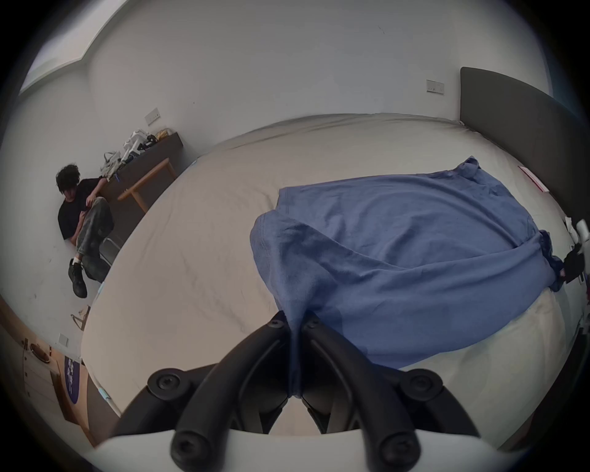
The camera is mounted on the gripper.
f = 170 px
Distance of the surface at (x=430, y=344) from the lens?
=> 12.9 cm.
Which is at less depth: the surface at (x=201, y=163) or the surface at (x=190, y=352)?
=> The surface at (x=190, y=352).
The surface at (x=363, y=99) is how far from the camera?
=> 86.9 cm.
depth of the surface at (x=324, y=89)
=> 85.6 cm.
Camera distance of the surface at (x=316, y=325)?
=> 8.5 cm.
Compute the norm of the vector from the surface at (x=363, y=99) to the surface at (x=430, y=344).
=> 131.2 cm.
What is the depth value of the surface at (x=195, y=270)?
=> 30.1 cm.
